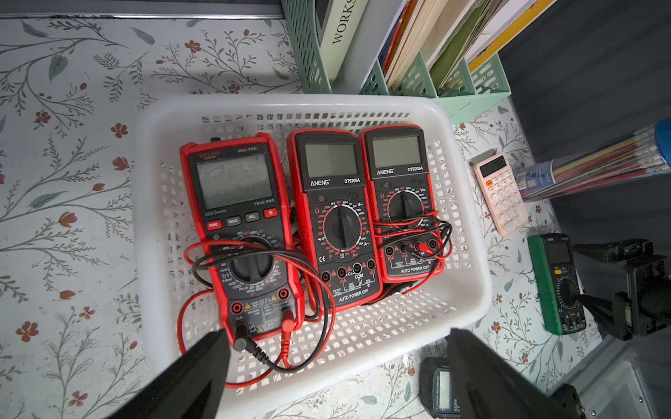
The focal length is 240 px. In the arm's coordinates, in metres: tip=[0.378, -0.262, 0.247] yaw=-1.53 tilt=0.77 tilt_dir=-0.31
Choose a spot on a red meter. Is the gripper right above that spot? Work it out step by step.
Red meter: pixel (397, 166)
Where the gripper would land: (291, 303)
Error right in the image ≈ 0.128 m
Error up in the image ≈ 0.146 m
Image right, in the arm's axes = (cos(yaw), sin(yaw)) = (cos(-1.53), sin(-1.53)) = (0.041, -0.999)
Image up, in the arm's axes = (-sin(yaw), cos(yaw)) = (0.999, 0.041)
Move = error right × image right + error up × image up = 0.128 × (0.041, -0.999) + 0.146 × (0.999, 0.041) = (0.151, -0.122) m
New position = tip + move = (0.378, -0.262) + (0.151, -0.122) = (0.529, -0.384) m
Length of the move = √(0.151² + (-0.122)²) = 0.194 m
Lined up (within 0.02 m)? 0.194 ≥ 0.02, so no
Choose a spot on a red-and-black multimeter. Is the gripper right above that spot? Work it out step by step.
Red-and-black multimeter: pixel (325, 153)
Where the gripper would land: (291, 303)
Error right in the image ≈ 0.032 m
Error up in the image ≈ 0.145 m
Image right, in the arm's axes = (cos(yaw), sin(yaw)) = (cos(-1.53), sin(-1.53)) = (0.041, -0.999)
Image up, in the arm's axes = (-sin(yaw), cos(yaw)) = (0.999, 0.041)
Move = error right × image right + error up × image up = 0.032 × (0.041, -0.999) + 0.145 × (0.999, 0.041) = (0.146, -0.026) m
New position = tip + move = (0.378, -0.262) + (0.146, -0.026) = (0.524, -0.288) m
Length of the move = √(0.146² + (-0.026)²) = 0.148 m
Lined up (within 0.02 m)? 0.148 ≥ 0.02, so no
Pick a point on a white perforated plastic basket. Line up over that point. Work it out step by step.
White perforated plastic basket: pixel (378, 330)
Where the gripper would land: (291, 303)
Error right in the image ≈ 0.102 m
Error up in the image ≈ -0.033 m
Image right, in the arm's axes = (cos(yaw), sin(yaw)) = (cos(-1.53), sin(-1.53)) = (0.041, -0.999)
Image up, in the arm's axes = (-sin(yaw), cos(yaw)) = (0.999, 0.041)
Move = error right × image right + error up × image up = 0.102 × (0.041, -0.999) + (-0.033) × (0.999, 0.041) = (-0.029, -0.103) m
New position = tip + move = (0.378, -0.262) + (-0.029, -0.103) = (0.349, -0.365) m
Length of the move = √((-0.029)² + (-0.103)²) = 0.107 m
Lined up already (within 0.02 m)? 0.107 ≥ 0.02, so no
